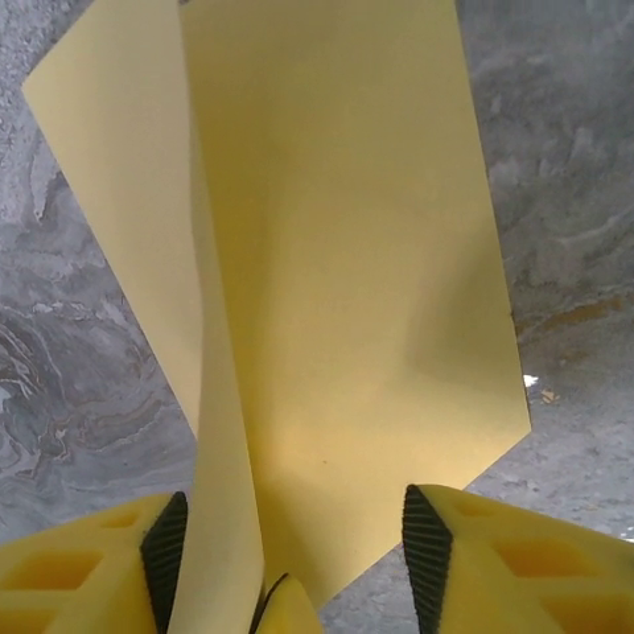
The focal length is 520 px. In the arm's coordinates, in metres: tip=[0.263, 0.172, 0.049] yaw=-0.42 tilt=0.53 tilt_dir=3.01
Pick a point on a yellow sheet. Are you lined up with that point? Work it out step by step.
Yellow sheet: at (362, 297)
Spot straight below the gripper: (370, 392)
Offset right in the image ≈ -0.003 m
Offset up in the image ≈ 0.025 m
Image right, in the arm's axes = (cos(yaw), sin(yaw)) = (cos(-0.42), sin(-0.42)) = (0.913, -0.408)
Image up, in the arm's axes = (-sin(yaw), cos(yaw)) = (0.408, 0.913)
Move = offset right × image right + offset up × image up = -0.003 × (0.913, -0.408) + 0.025 × (0.408, 0.913) = (0.007, 0.024) m
New position = tip + move = (0.263, 0.172) + (0.007, 0.024) = (0.270, 0.196) m
Length of the move = √(0.007² + 0.024²) = 0.025 m
Lined up (within 0.02 m)? 0.025 ≥ 0.02, so no
